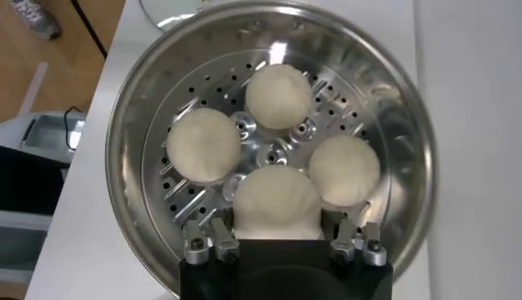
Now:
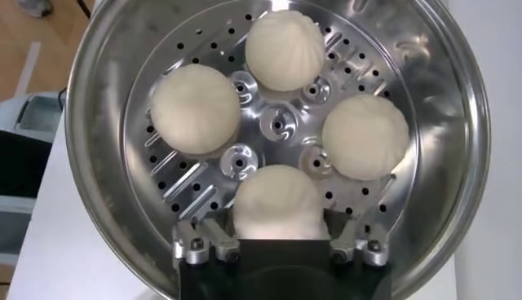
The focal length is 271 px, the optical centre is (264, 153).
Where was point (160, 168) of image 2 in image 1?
[172, 193]
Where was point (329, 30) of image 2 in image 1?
[316, 78]
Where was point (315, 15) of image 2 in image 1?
[304, 66]
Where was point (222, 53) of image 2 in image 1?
[226, 96]
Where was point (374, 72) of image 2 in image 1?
[354, 113]
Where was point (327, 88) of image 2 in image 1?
[314, 128]
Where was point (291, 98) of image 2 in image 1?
[284, 135]
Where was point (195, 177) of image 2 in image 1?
[201, 201]
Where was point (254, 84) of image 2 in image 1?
[252, 124]
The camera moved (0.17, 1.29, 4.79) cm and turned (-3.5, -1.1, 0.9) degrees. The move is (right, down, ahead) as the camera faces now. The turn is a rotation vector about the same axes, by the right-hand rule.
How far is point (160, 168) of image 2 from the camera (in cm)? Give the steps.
Same point in image 1: (172, 193)
Lens distortion: small
With the camera's turn undone = (172, 193) rotated by (3.5, 1.1, -0.9) degrees = (179, 177)
Parallax in x = 179 - 160 = 19 px
Pixels from centre = 179 - 264 = -85 px
Depth = (focal length * move right - pixels from centre * move ahead) / parallax = (271 * 0.17 - (-85) * 4.79) / 19 = (46.07 - (-407.15)) / 19 = 453.22 / 19 = 23.9 cm
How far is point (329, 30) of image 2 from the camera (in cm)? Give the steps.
Same point in image 1: (316, 78)
Lens distortion: small
With the camera's turn undone = (316, 78) rotated by (3.5, 1.1, -0.9) degrees = (321, 59)
Parallax in y = 59 - 30 = 29 px
Pixels from centre = 59 - 153 = -94 px
Depth = (focal length * move down - pixels from centre * move ahead) / parallax = (271 * 1.29 - (-94) * 4.79) / 29 = (349.59 - (-450.26)) / 29 = 799.85 / 29 = 27.6 cm
